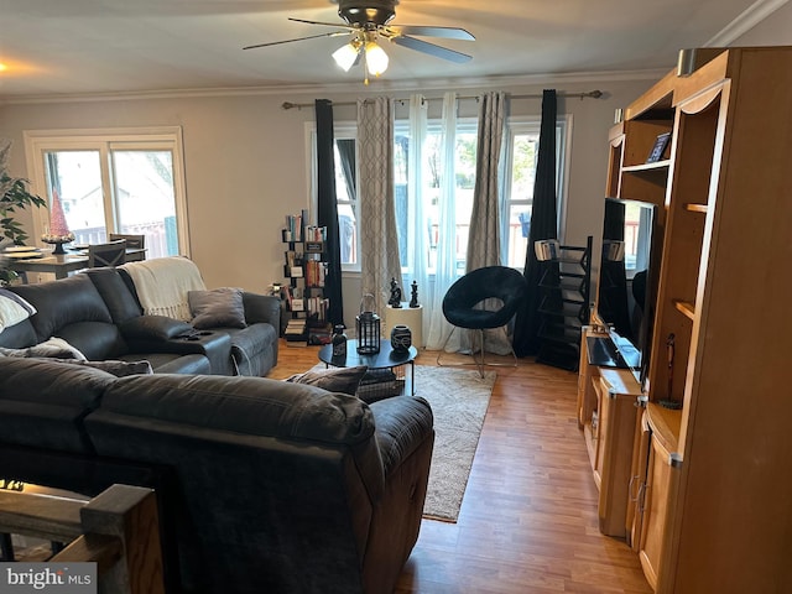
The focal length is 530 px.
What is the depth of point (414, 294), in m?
5.02
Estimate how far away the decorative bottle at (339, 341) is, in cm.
359.0
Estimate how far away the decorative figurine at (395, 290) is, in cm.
496.1
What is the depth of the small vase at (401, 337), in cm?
368.2
